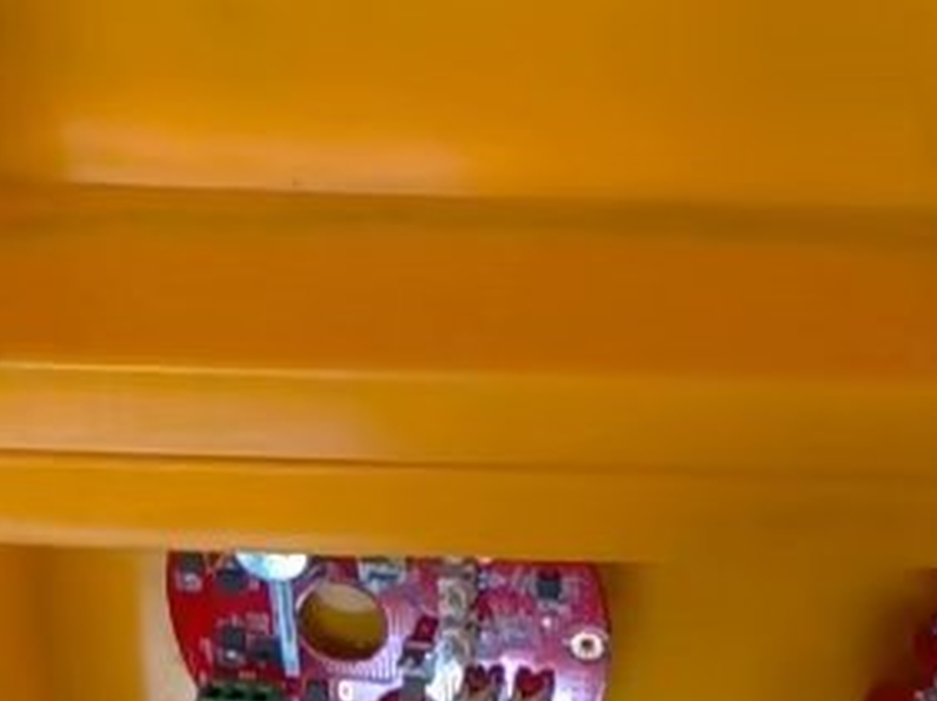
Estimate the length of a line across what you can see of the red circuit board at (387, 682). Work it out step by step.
True size ≈ 8.6 cm
Edges: (196, 680), (604, 686)
Apparent size = sqrt((604 - 196)^2 + (686 - 680)^2) = 408 px
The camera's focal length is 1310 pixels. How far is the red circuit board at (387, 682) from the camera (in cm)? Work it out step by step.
Distance from the camera = focal length * true size / apparent size = 1310 * 8.6 / 408 = 27.6 cm
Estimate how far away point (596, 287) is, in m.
0.21
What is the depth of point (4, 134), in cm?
23.5
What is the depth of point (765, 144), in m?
0.24
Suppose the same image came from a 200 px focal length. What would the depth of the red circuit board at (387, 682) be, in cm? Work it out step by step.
Distance from the camera = focal length * true size / apparent size = 200 * 8.6 / 408 = 4.2 cm
